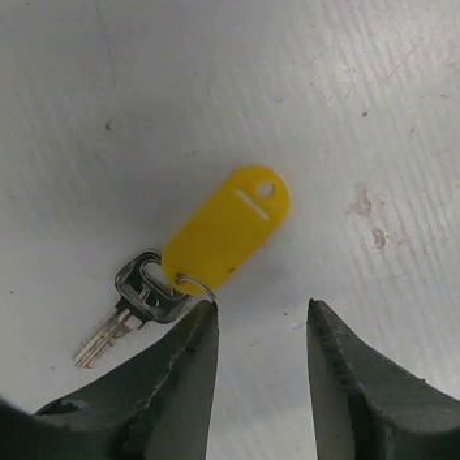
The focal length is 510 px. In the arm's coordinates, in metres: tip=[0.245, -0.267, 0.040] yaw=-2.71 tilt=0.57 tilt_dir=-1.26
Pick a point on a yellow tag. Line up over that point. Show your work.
Yellow tag: at (235, 222)
Going straight down, the gripper lands at: (259, 280)
Offset right in the image ≈ -0.007 m
Offset up in the image ≈ 0.021 m
Image right, in the arm's axes = (cos(yaw), sin(yaw)) = (cos(-2.71), sin(-2.71)) = (-0.908, -0.418)
Image up, in the arm's axes = (-sin(yaw), cos(yaw)) = (0.418, -0.908)
Move = offset right × image right + offset up × image up = -0.007 × (-0.908, -0.418) + 0.021 × (0.418, -0.908) = (0.015, -0.016) m
Goal = tip + move = (0.245, -0.267) + (0.015, -0.016) = (0.260, -0.283) m
Distance to move = √(0.015² + (-0.016)²) = 0.022 m
Lined up to begin with (within 0.02 m)? 0.022 ≥ 0.02, so no
